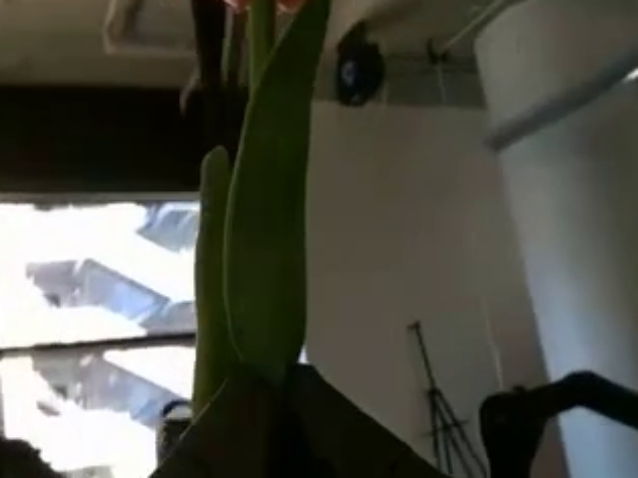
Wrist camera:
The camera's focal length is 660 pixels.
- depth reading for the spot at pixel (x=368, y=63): 2.90 m.
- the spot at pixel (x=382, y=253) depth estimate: 3.26 m.
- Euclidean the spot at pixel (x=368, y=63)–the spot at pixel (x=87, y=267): 1.58 m.
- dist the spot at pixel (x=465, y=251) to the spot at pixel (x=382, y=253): 0.42 m.
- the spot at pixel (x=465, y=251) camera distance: 3.36 m.
